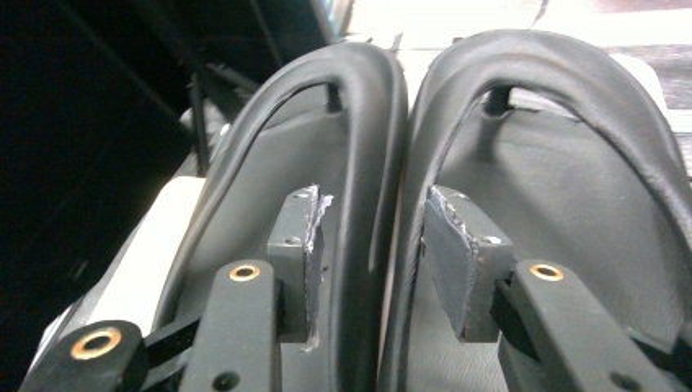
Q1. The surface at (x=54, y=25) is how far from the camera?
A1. 94.7 cm.

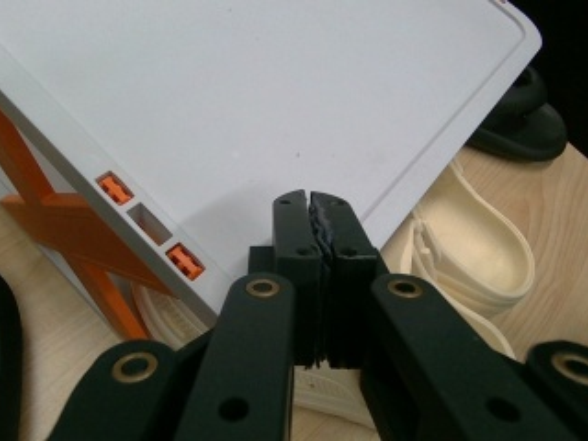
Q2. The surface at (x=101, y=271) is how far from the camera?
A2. 18.0 cm.

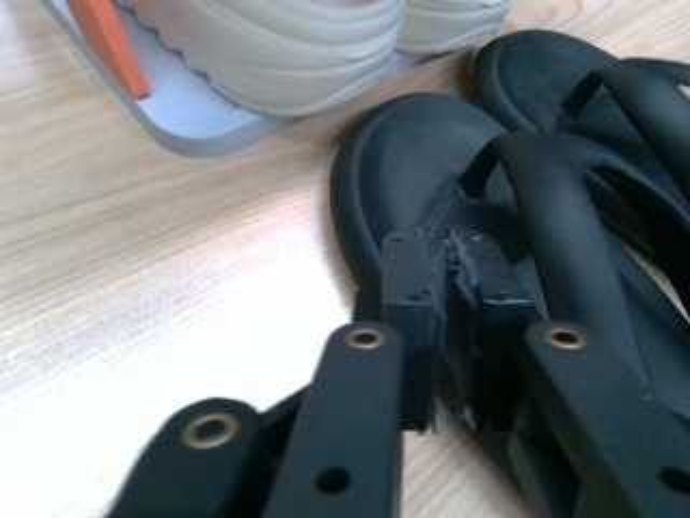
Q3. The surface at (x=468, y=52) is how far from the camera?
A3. 27.5 cm.

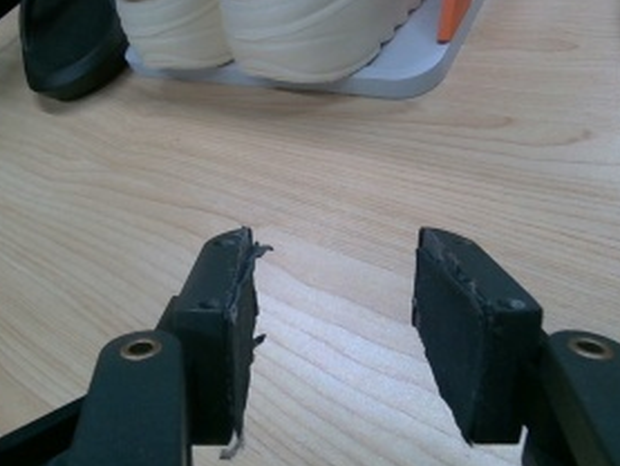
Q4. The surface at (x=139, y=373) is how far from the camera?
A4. 6.4 cm.

